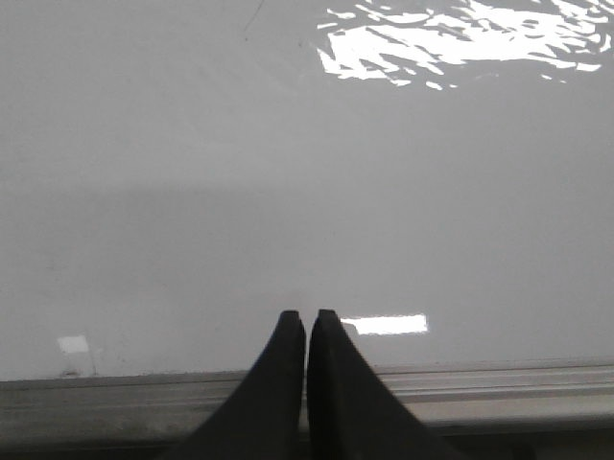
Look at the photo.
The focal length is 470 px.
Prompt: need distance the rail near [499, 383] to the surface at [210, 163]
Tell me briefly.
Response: Around 0.120 m, point to point.

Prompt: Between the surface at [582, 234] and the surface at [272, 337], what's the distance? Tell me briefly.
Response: Close to 0.115 m.

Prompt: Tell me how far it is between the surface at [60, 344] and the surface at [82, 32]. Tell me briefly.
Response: Around 0.110 m, point to point.

